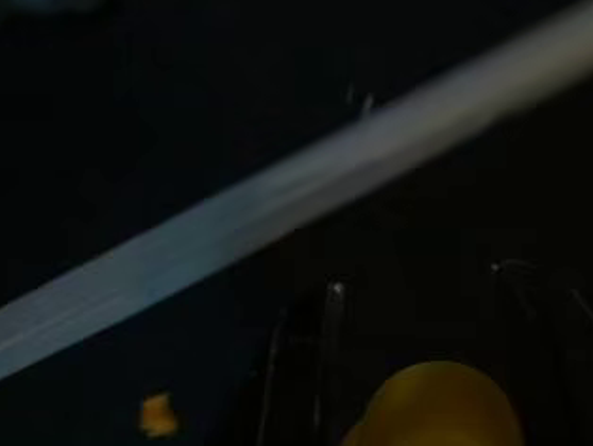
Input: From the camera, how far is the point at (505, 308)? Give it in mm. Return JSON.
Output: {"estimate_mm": 92}
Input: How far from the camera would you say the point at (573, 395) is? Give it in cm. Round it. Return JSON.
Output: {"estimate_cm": 7}
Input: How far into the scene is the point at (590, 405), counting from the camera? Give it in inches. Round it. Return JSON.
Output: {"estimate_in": 3}
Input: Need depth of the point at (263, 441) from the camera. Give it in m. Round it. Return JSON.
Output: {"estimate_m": 0.07}
